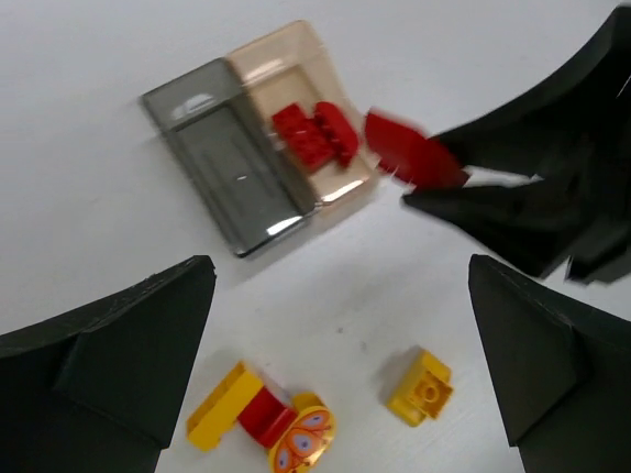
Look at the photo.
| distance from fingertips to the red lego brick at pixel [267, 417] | 22 centimeters |
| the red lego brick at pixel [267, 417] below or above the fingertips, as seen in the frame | below |
